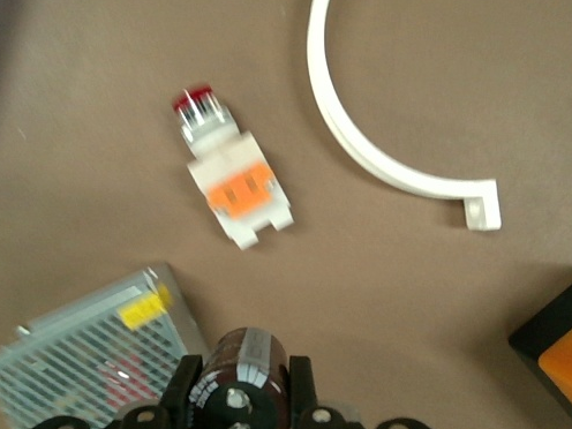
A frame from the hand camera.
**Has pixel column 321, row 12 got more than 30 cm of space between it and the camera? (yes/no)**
No.

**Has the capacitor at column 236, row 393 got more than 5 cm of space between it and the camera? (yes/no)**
Yes.

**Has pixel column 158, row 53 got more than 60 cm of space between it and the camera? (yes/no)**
No.

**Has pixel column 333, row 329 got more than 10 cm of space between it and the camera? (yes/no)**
Yes.

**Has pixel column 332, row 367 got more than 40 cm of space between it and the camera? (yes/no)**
No.

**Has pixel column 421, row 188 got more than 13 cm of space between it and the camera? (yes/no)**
Yes.

